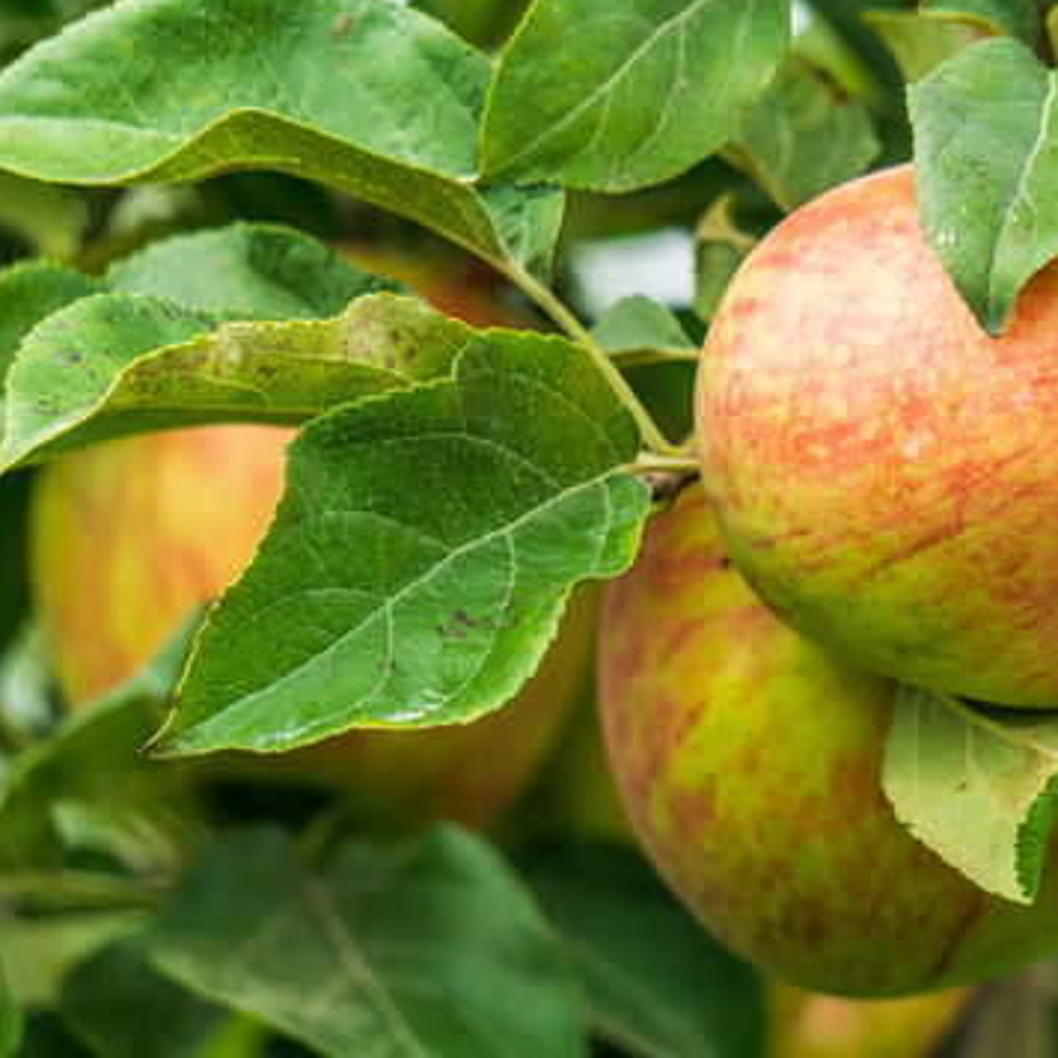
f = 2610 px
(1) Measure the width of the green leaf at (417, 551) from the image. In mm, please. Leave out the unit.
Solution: 39
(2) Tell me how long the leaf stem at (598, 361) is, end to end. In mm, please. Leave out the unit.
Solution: 34
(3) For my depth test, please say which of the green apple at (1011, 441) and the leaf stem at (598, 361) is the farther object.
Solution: leaf stem
